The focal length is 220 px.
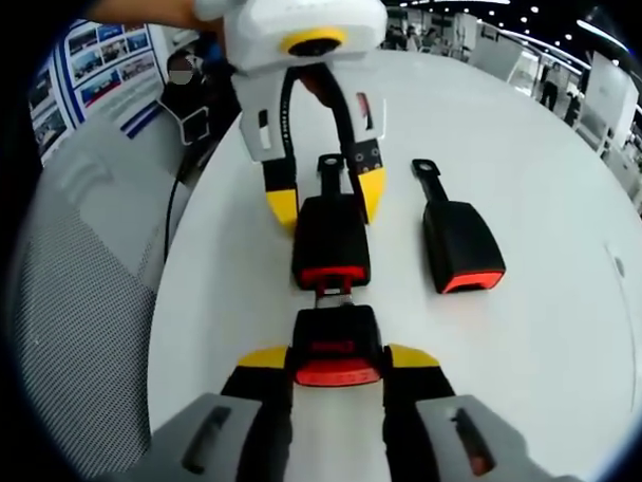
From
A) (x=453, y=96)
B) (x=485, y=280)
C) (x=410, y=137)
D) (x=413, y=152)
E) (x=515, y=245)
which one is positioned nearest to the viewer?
(x=485, y=280)

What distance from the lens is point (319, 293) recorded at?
0.144m

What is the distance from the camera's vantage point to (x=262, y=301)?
157mm

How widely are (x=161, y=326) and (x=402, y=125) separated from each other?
0.388 meters

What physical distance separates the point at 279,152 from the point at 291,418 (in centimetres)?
17.1

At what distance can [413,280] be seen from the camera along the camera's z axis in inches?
5.89

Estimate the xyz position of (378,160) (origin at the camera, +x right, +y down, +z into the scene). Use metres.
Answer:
(0.041, -0.059, 0.150)

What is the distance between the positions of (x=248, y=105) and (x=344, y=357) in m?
0.157

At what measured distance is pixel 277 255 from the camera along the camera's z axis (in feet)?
0.588

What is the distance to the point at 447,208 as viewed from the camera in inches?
6.02

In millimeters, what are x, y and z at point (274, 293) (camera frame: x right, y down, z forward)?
(-35, 39, 160)

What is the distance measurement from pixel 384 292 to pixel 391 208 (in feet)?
0.262

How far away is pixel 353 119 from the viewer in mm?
132

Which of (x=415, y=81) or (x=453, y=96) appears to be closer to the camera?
(x=453, y=96)

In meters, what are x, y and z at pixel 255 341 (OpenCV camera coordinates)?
(-0.047, 0.070, 0.140)

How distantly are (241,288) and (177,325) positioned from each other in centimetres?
7.0

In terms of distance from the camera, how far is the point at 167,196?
232mm

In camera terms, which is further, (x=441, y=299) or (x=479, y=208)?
(x=479, y=208)

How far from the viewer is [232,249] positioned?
0.190m

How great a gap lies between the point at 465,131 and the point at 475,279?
0.281 m

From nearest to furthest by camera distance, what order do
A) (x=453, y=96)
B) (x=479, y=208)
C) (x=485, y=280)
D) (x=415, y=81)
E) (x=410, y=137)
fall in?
(x=485, y=280), (x=479, y=208), (x=410, y=137), (x=453, y=96), (x=415, y=81)

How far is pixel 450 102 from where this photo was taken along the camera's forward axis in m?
0.353
